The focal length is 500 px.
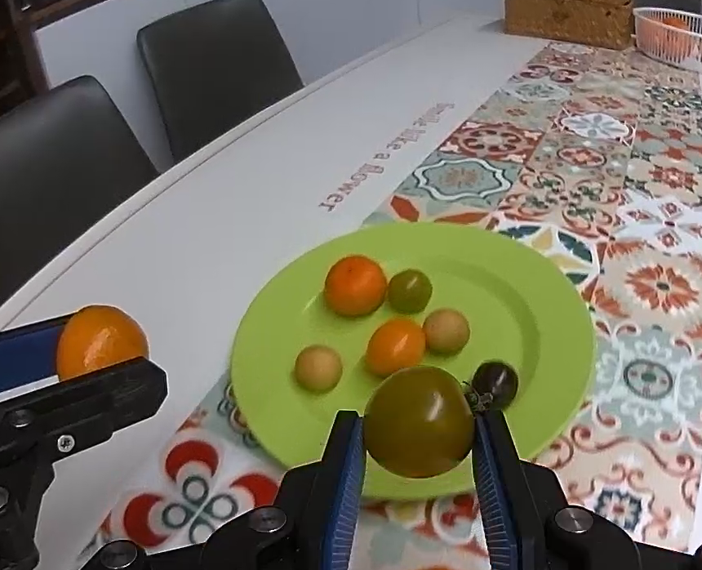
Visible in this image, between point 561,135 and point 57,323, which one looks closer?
point 57,323

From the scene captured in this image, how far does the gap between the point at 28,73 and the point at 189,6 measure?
0.410 m

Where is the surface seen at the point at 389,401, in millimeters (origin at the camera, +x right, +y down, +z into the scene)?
(9, 27, 116)

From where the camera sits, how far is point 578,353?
262 millimetres

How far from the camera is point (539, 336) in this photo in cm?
28.5

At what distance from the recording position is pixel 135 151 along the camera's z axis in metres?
0.859

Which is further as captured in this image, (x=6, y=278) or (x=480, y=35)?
(x=480, y=35)

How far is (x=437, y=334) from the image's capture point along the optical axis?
0.941 feet

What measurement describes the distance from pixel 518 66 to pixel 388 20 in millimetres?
1162

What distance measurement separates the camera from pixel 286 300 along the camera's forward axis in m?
0.342

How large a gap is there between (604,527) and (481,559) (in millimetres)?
163

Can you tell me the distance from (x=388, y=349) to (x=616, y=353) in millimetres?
144

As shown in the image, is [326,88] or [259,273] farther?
[326,88]

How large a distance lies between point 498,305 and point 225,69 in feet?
3.218

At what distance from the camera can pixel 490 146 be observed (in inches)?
20.05

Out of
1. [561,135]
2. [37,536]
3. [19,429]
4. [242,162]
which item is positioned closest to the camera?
[19,429]

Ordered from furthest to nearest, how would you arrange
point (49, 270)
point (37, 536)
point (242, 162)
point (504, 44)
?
1. point (504, 44)
2. point (242, 162)
3. point (49, 270)
4. point (37, 536)

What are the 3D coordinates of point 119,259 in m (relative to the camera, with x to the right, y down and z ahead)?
(-0.227, -0.025, 0.455)

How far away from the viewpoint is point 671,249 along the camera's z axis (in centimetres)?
34.4

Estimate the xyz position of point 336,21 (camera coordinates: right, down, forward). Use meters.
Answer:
(-0.067, -0.835, 1.452)

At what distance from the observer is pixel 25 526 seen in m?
0.073

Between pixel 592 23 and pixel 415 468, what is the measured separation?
96.6 centimetres

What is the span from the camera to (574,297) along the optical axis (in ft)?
0.964
